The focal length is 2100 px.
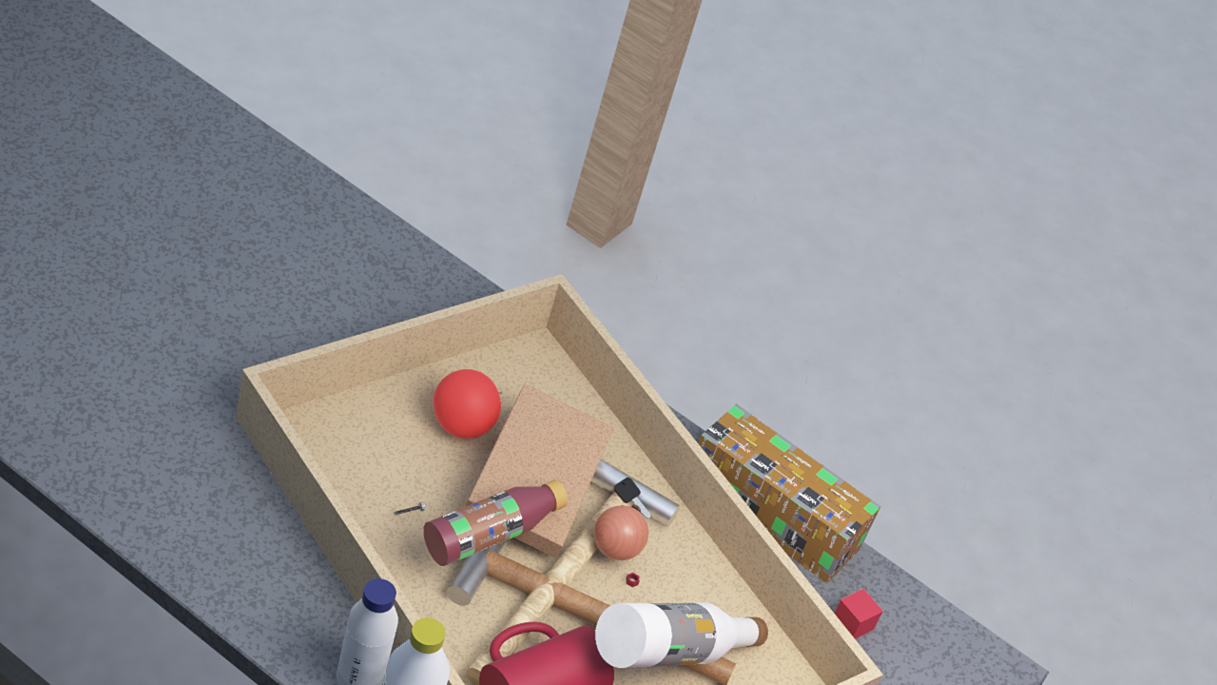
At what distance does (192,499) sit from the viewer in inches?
83.78

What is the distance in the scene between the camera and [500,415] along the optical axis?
7.546 ft

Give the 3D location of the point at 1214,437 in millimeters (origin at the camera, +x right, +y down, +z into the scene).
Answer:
(1148, 179, 3972)

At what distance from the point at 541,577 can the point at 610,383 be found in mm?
290

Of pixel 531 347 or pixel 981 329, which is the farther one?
pixel 981 329

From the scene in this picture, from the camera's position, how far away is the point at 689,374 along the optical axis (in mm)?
3774

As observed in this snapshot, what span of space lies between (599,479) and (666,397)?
148.2 cm

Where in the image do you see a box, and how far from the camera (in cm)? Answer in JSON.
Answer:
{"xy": [790, 493], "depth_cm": 221.5}

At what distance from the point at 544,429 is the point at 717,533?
0.706 ft

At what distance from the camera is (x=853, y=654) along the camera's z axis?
2.086 m

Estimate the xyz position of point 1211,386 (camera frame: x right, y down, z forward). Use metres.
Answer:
(1.171, 0.086, 4.073)

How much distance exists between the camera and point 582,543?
216.5 cm

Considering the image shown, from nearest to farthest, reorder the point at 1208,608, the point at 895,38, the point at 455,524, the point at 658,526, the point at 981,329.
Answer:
the point at 455,524, the point at 658,526, the point at 1208,608, the point at 981,329, the point at 895,38

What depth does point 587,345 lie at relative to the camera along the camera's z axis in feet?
7.705

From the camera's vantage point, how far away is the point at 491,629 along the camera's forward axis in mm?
2095

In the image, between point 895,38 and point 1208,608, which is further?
point 895,38

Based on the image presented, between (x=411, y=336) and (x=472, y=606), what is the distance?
327 millimetres

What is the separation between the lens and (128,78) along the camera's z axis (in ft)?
8.385
